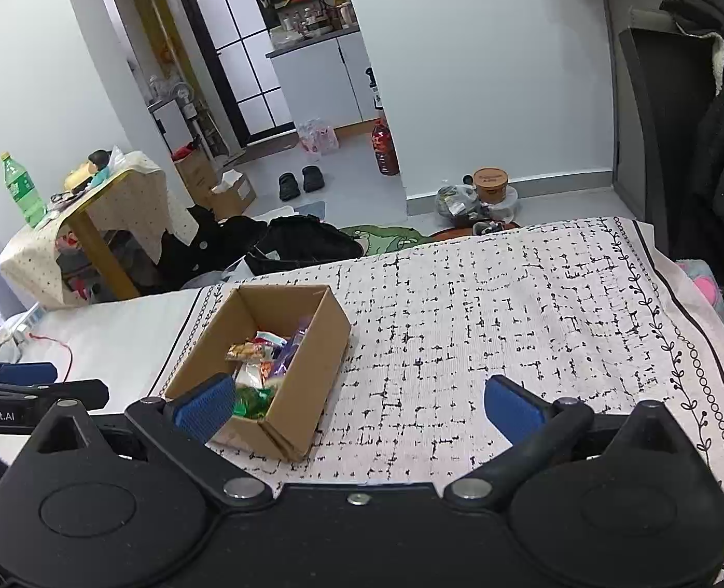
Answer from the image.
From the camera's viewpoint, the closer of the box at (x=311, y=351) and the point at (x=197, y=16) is the box at (x=311, y=351).
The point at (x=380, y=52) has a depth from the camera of 122.4 cm.
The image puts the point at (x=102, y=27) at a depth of 120.4 cm.
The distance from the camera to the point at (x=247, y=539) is 4.6 cm.
